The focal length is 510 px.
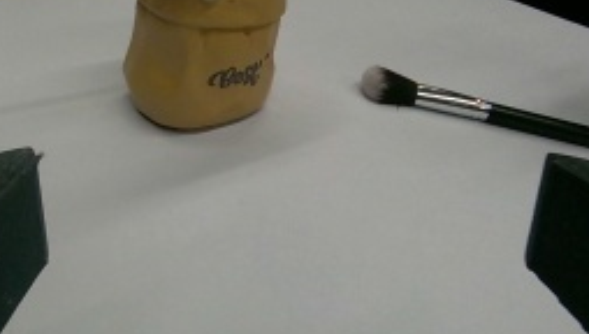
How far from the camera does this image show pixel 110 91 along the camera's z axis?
0.284 meters

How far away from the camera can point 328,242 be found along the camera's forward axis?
0.219 m

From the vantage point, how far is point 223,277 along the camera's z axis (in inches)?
7.57

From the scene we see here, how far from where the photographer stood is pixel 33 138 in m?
0.235

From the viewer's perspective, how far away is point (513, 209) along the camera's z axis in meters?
0.266

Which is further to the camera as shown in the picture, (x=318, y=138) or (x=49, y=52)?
(x=49, y=52)

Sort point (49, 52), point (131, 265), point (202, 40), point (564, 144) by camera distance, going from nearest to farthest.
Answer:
point (131, 265)
point (202, 40)
point (49, 52)
point (564, 144)

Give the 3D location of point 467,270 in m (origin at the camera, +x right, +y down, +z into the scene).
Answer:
(0.072, 0.043, 0.224)

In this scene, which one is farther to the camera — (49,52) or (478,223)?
(49,52)

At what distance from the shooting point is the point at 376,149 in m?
0.287

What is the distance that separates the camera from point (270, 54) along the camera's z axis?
0.887 feet

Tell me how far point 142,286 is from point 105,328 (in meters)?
0.021

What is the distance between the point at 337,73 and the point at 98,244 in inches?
8.67

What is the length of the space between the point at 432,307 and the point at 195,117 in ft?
0.463

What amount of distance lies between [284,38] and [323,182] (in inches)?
7.07

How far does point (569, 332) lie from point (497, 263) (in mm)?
36

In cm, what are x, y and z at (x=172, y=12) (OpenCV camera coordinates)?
(-5.7, -7.2, 22.8)

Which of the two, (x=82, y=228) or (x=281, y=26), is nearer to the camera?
(x=82, y=228)

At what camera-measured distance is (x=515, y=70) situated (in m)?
0.420

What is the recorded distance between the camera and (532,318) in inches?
8.24

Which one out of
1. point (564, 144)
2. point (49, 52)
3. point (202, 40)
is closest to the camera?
point (202, 40)

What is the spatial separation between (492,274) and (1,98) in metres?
0.258

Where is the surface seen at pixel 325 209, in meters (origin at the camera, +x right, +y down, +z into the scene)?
(0.014, 0.019, 0.237)
